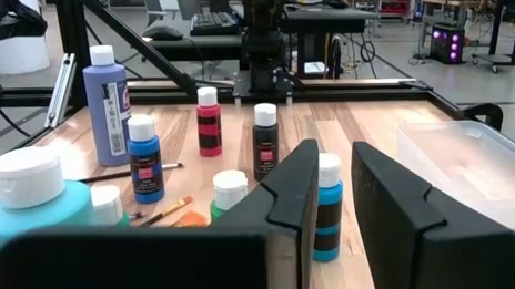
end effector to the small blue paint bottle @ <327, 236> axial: 16.7 centimetres.
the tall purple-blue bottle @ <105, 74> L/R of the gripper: Left.
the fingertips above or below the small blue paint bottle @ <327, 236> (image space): Above.
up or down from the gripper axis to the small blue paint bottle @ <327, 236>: Down.
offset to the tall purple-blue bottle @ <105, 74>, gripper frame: Left: 26.6 centimetres, then down: 8.5 centimetres, then forward: 35.0 centimetres.
